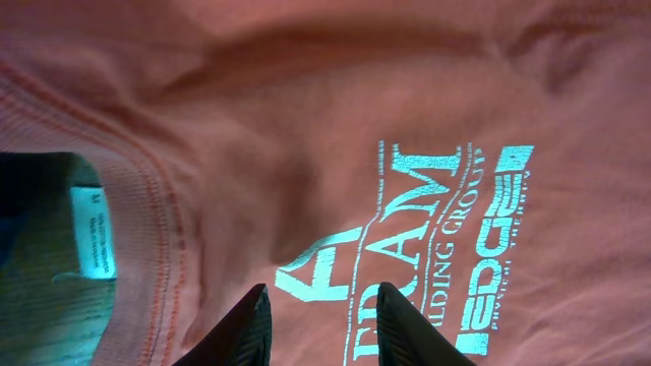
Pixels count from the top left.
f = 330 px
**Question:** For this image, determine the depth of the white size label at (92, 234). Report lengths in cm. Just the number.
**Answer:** 11.1

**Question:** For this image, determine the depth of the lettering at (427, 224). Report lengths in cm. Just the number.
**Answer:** 12.7

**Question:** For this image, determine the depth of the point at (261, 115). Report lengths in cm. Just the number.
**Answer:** 10.6

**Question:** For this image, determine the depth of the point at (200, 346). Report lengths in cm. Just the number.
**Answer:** 6.2

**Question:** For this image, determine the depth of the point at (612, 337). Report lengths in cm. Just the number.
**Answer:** 16.0

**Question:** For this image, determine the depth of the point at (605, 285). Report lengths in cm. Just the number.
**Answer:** 15.0

